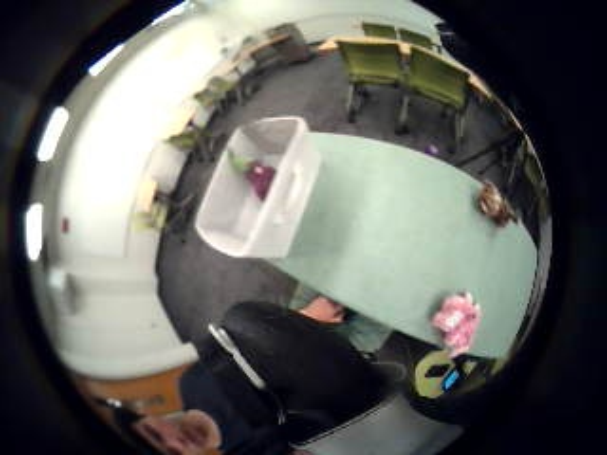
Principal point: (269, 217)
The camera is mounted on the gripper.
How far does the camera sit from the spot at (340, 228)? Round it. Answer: about 0.35 m
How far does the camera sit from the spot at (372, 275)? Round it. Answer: about 0.29 m
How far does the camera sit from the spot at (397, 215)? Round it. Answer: about 0.29 m
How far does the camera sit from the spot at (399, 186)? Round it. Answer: about 0.29 m
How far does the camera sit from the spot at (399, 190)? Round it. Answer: about 0.29 m
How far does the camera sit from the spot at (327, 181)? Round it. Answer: about 0.39 m
